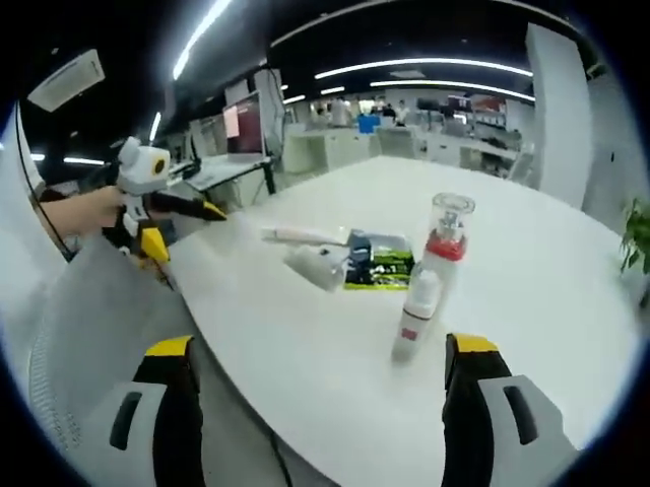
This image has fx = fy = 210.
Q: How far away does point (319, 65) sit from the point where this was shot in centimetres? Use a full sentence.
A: In camera coordinates, point (319, 65) has a depth of 380.1 centimetres.
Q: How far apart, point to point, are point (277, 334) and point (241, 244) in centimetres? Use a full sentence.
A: The real-world distance between point (277, 334) and point (241, 244) is approximately 27.8 centimetres.
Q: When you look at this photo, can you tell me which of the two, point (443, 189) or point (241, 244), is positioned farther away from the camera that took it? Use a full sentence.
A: Given point (443, 189) and point (241, 244), the farther one from the lens is point (443, 189).
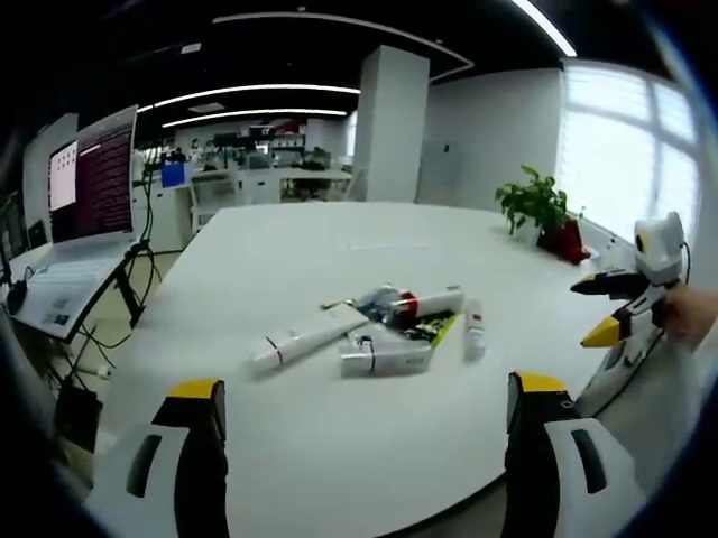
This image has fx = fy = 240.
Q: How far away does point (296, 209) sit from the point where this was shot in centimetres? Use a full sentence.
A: In camera coordinates, point (296, 209) has a depth of 100.6 centimetres.
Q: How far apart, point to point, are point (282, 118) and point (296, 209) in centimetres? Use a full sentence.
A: The real-world distance between point (282, 118) and point (296, 209) is approximately 535.0 centimetres.
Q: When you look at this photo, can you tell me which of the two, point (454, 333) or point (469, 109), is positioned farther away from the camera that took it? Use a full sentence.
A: Given point (454, 333) and point (469, 109), the farther one from the lens is point (469, 109).
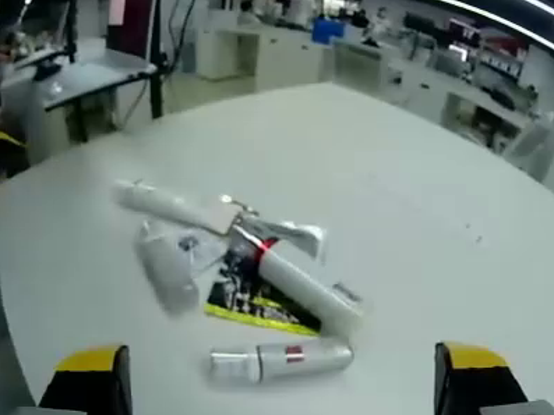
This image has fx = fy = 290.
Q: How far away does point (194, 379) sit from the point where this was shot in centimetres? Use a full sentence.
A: In camera coordinates, point (194, 379) has a depth of 22.3 centimetres.
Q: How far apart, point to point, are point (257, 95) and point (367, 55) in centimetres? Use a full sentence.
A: The real-world distance between point (257, 95) and point (367, 55) is approximately 126.2 centimetres.
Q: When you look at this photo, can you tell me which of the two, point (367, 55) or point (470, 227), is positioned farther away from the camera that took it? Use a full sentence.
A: Given point (367, 55) and point (470, 227), the farther one from the lens is point (367, 55).
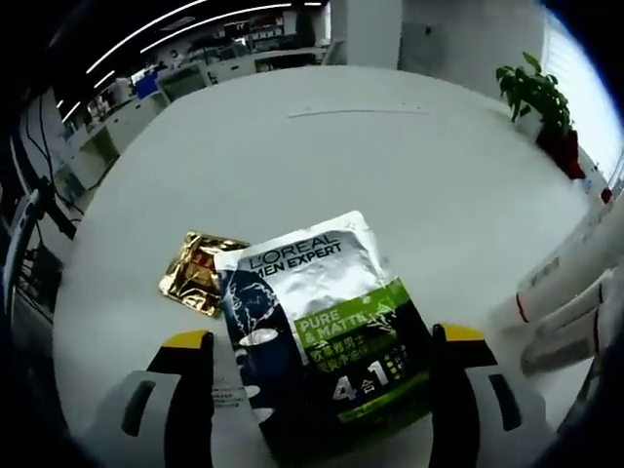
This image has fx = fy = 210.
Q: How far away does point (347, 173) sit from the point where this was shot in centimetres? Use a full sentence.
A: In camera coordinates, point (347, 173) has a depth of 20.1 centimetres.
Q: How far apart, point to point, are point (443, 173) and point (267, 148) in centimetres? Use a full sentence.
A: The real-world distance between point (443, 173) and point (267, 148) is approximately 21.6 centimetres.
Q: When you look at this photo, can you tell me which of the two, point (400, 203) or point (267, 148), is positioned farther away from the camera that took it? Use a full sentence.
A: Given point (400, 203) and point (267, 148), the farther one from the lens is point (267, 148).
